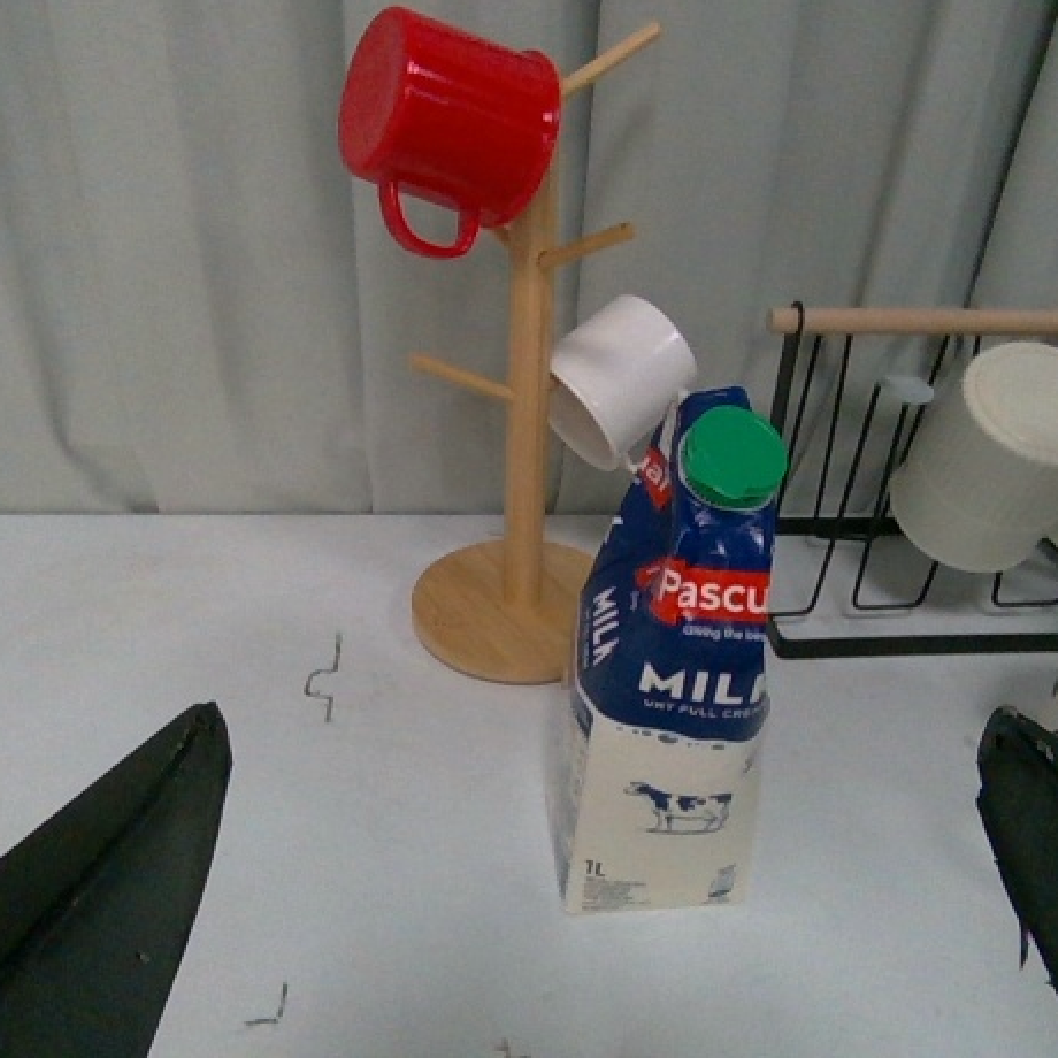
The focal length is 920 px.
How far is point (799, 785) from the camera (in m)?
0.432
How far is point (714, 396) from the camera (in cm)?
29.3
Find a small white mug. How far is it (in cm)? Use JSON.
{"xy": [1013, 442], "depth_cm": 41.4}
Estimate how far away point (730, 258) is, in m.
0.515
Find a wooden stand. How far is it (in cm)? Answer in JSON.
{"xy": [495, 603], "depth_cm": 52.6}
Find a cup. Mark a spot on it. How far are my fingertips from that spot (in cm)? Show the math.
Where the fingertips would meet: at (584, 714), depth: about 10.2 cm
Cup: at (449, 113), depth: about 35.0 cm
Forward = object depth - fingertip depth = 35.0 - 10.2 = 24.8 cm
Right of the fingertips: about -3.0 cm
Down from the fingertips: about -17.7 cm
Total distance = sqrt(forward^2 + right^2 + down^2) = sqrt(24.8^2 + (-3.0)^2 + (-17.7)^2) = 30.6 cm
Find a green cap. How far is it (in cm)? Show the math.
Location: (737, 461)
Edge pixels: (681, 456), (785, 456)
Size in pixels = 785 - 681 = 104 px
Actual size: about 3.1 cm
Distance from the camera = focal length * actual size / size in pixels = 920 * 3.1 / 104 = 27.4 cm
